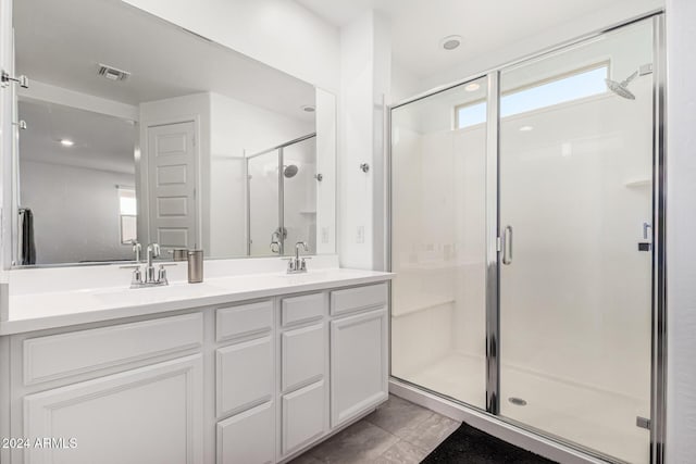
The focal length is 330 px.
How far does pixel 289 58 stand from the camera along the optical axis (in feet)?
7.04

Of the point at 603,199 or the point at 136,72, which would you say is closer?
the point at 136,72

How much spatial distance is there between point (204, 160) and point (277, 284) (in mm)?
796

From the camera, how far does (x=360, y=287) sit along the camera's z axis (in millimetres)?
1817

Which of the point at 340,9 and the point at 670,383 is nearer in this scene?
the point at 670,383

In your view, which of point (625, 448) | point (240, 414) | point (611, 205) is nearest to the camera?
point (240, 414)

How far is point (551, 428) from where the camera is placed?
173cm

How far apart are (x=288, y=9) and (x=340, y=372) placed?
88.0 inches

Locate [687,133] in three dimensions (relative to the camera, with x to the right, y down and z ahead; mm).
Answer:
(871, -254, 842)

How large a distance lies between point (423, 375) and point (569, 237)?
137 cm

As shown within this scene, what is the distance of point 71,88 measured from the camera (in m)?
1.38

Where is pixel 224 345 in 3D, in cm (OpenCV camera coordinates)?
(-47, 43, 125)

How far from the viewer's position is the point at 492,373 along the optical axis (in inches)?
74.7

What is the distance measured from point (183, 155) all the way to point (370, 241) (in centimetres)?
125

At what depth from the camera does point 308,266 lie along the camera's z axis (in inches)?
88.4

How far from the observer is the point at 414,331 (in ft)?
8.27

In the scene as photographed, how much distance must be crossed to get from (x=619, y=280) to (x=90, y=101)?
113 inches

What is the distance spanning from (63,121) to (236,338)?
1.15 m

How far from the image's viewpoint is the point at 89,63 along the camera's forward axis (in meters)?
1.42

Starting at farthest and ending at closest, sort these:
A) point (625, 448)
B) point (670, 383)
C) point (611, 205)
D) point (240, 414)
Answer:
1. point (611, 205)
2. point (625, 448)
3. point (240, 414)
4. point (670, 383)

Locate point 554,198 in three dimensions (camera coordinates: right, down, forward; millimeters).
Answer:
(1407, -230, 2244)

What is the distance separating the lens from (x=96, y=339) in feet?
3.18

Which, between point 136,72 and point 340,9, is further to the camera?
point 340,9
